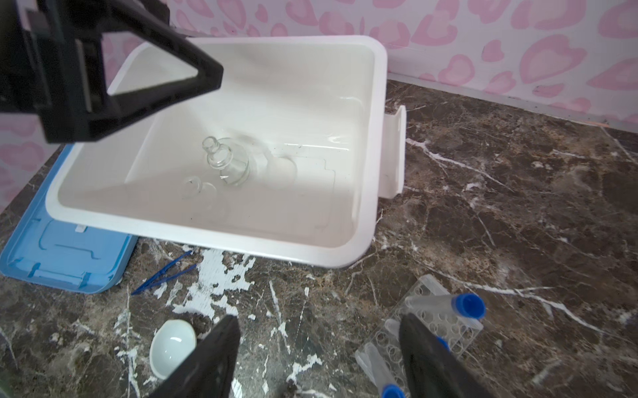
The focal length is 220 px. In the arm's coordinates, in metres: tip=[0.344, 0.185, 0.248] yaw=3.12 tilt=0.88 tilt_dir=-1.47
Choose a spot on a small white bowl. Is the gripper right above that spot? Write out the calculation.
Small white bowl: pixel (173, 343)
Where the gripper would land: (339, 309)
Gap right in the picture ≈ -0.229 m
Gap up in the picture ≈ -0.038 m
Picture right, in the arm's axes = (cos(yaw), sin(yaw)) = (cos(3.12), sin(3.12)) = (-1.000, 0.022)
Picture up, in the arm's axes = (-sin(yaw), cos(yaw)) = (-0.022, -1.000)
Move = gap right × picture right + gap up × picture up = -0.229 × (-1.000, 0.022) + (-0.038) × (-0.022, -1.000) = (0.230, 0.033) m
Goal = tip + move = (0.344, 0.185) + (0.230, 0.033) = (0.574, 0.218) m
Distance to move = √(0.230² + 0.033²) = 0.232 m
Lined up (within 0.02 m)? 0.232 ≥ 0.02, so no
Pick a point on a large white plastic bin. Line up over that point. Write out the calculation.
Large white plastic bin: pixel (297, 101)
Where the gripper would land: (339, 309)
Gap right in the picture ≈ -0.044 m
Gap up in the picture ≈ 0.262 m
Picture right, in the arm's axes = (cos(yaw), sin(yaw)) = (cos(3.12), sin(3.12)) = (-1.000, 0.022)
Picture up, in the arm's axes = (-sin(yaw), cos(yaw)) = (-0.022, -1.000)
Move = gap right × picture right + gap up × picture up = -0.044 × (-1.000, 0.022) + 0.262 × (-0.022, -1.000) = (0.038, -0.263) m
Goal = tip + move = (0.344, 0.185) + (0.038, -0.263) = (0.382, -0.078) m
Distance to move = √(0.038² + (-0.263)²) = 0.266 m
Lined up already (within 0.02 m)? 0.266 ≥ 0.02, so no
